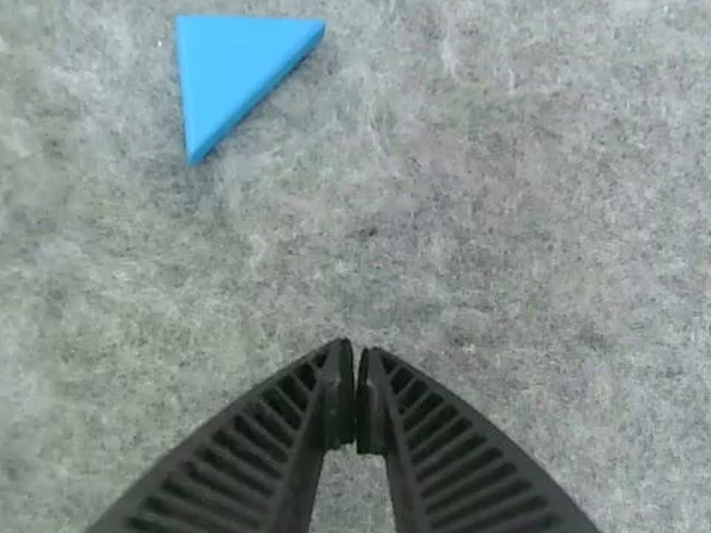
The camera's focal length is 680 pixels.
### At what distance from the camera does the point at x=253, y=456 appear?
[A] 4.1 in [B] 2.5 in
A

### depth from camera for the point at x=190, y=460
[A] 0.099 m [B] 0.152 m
A

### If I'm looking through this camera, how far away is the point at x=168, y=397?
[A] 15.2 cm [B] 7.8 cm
A

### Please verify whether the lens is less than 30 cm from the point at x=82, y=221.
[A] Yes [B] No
A

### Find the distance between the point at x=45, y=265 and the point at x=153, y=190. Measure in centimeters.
2.8 cm

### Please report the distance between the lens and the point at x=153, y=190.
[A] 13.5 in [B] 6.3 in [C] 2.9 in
B

